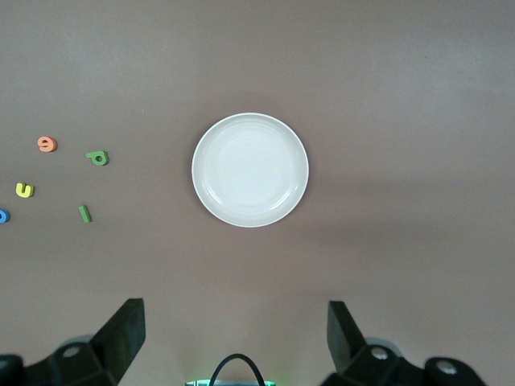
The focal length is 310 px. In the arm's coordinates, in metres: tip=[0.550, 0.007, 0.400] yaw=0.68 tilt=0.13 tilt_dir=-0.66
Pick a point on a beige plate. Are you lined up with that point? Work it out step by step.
Beige plate: at (250, 170)
Spot straight below the gripper: (244, 174)
Gap right in the picture: about 0.011 m
Gap up in the picture: about 0.008 m
Picture right, in the arm's axes = (cos(yaw), sin(yaw)) = (cos(0.68), sin(0.68)) = (0.778, 0.629)
Picture up, in the arm's axes = (-sin(yaw), cos(yaw)) = (-0.629, 0.778)
Move = gap right * picture right + gap up * picture up = 0.011 * (0.778, 0.629) + 0.008 * (-0.629, 0.778) = (0.004, 0.013) m
New position = tip + move = (0.550, 0.007) + (0.004, 0.013) = (0.554, 0.020) m
Distance to move = sqrt(0.004^2 + 0.013^2) = 0.014 m
Lined up (within 0.02 m)? 0.014 < 0.02, so yes
